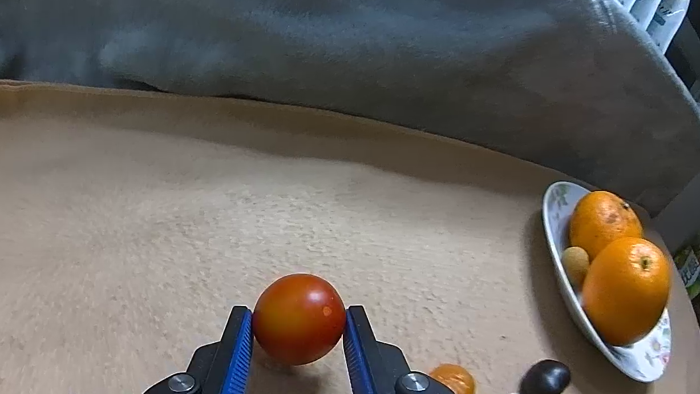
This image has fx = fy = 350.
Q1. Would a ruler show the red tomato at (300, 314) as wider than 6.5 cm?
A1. no

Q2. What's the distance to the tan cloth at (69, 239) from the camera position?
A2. 13.7 cm

